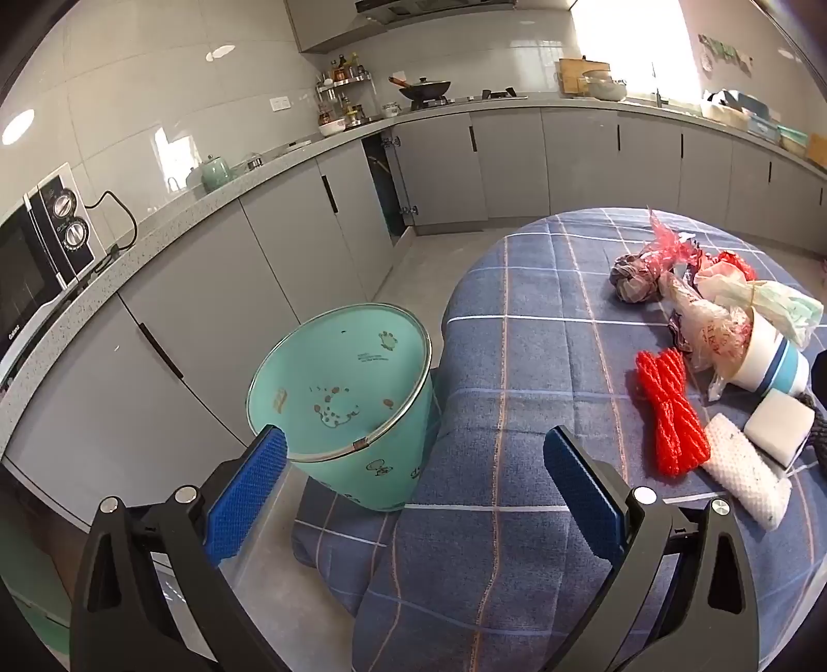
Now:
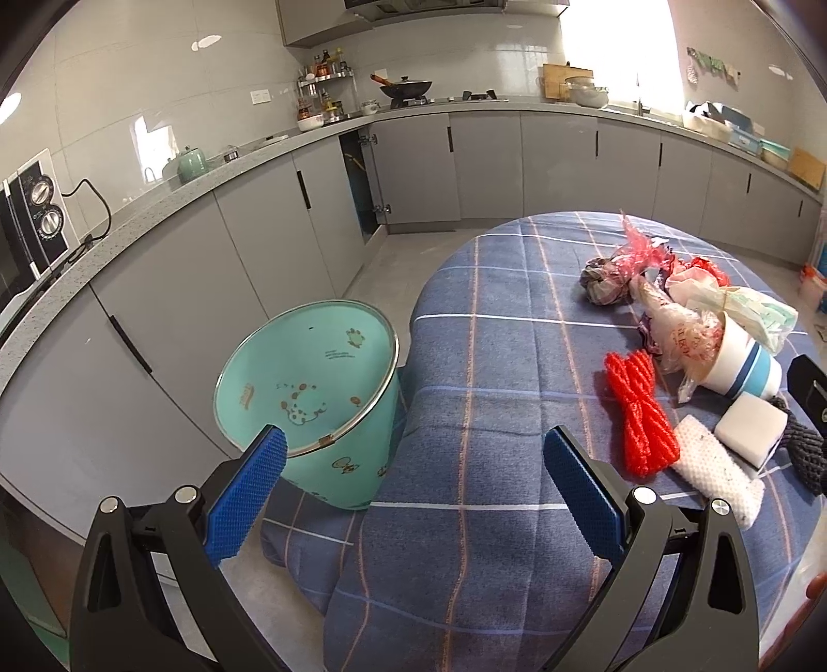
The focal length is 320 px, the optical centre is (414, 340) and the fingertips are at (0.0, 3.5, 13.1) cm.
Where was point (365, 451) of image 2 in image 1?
[399, 453]
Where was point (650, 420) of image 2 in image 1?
[681, 419]
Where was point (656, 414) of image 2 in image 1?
[687, 413]
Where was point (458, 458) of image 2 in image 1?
[492, 460]
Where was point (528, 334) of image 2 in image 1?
[560, 334]
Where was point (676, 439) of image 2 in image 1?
[706, 438]
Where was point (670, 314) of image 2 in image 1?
[699, 310]
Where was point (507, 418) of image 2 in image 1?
[541, 420]
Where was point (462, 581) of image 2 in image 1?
[494, 582]
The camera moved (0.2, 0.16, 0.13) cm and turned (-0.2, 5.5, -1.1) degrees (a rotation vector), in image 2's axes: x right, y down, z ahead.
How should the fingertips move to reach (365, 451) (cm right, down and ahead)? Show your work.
Match in image 1: (399, 453)
Lens distortion: small
With the camera's turn undone = (399, 453) rotated by (0.2, -5.5, 1.1) degrees = (366, 452)
Shift in x = 366 - 365 = 1 px, too small to triangulate
Depth ≈ 29.2 cm
Right of the camera ≈ -4.7 cm
Down from the camera ≈ 10.7 cm
Offset = (right, down, depth) - fingertips = (-4.7, 10.7, 29.2) - (0.0, 3.5, 13.1) = (-4.7, 7.2, 16.1) cm
Between the fingers? no
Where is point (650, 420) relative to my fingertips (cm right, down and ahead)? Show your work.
Match in image 1: (681, 419)
Lens distortion: too large to triangulate
Depth ≈ 16.6 cm
Right of the camera ≈ 15.8 cm
Down from the camera ≈ 5.4 cm
Offset = (right, down, depth) - fingertips = (15.8, 5.4, 16.6) - (0.0, 3.5, 13.1) = (15.8, 1.9, 3.5) cm
Between the fingers? no
